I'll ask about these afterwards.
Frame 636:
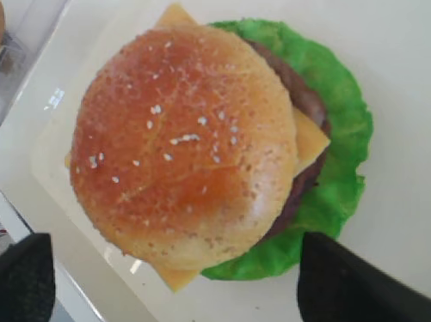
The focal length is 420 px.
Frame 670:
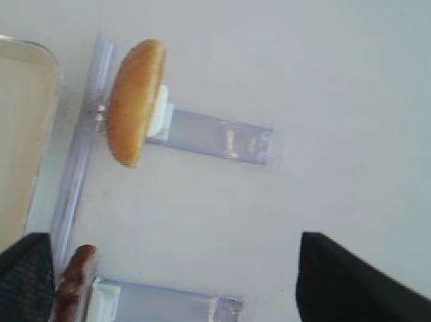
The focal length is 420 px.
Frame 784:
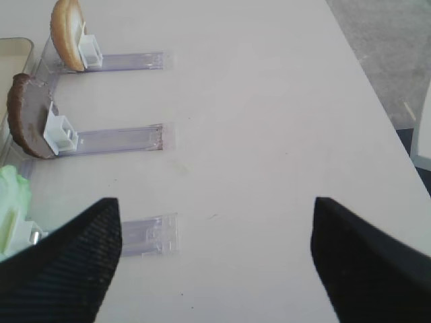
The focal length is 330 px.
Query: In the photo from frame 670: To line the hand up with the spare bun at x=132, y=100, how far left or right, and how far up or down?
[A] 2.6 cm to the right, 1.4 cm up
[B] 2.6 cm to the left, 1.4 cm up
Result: B
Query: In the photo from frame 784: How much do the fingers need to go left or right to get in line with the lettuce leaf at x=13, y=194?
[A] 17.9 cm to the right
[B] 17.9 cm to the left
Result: B
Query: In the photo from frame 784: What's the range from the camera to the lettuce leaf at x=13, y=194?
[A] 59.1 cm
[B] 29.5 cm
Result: B
